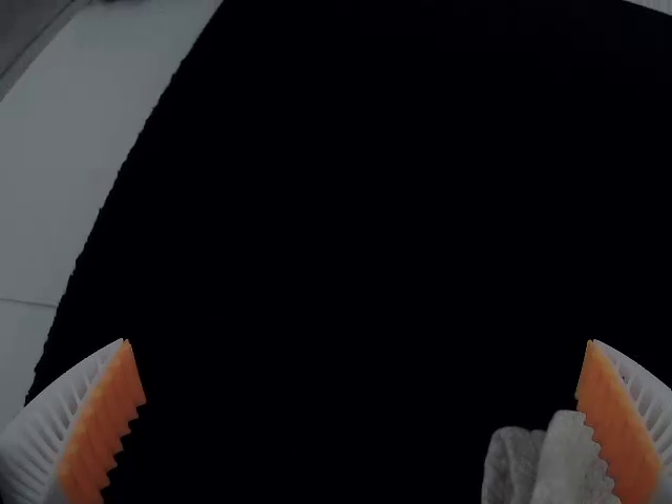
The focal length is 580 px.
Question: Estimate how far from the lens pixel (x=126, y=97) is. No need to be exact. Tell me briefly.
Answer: Maybe 44 centimetres.

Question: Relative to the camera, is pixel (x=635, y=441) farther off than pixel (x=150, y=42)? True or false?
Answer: False

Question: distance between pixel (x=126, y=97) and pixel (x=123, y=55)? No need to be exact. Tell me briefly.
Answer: Looks like 9 centimetres.

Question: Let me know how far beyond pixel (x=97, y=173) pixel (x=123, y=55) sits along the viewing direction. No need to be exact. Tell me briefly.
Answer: by 11 centimetres

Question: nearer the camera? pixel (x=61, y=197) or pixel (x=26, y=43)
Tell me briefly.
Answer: Pixel (x=61, y=197), I think.

